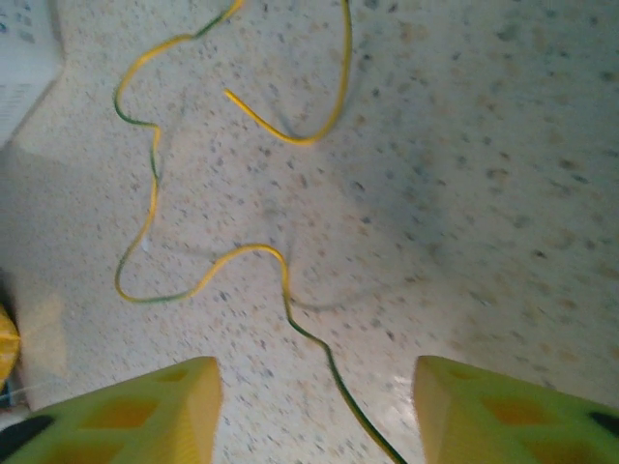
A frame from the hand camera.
| the point at (170, 336) rearward offset from the point at (328, 385) (metres) | 0.07 |
| the point at (285, 73)/the point at (162, 449) closer to camera | point at (162, 449) |
| the point at (240, 60) range from camera (metres) | 0.14 |
| the point at (342, 304) depth (metres) | 0.12 |
| distance camera to the point at (526, 82) (metres) | 0.08 |
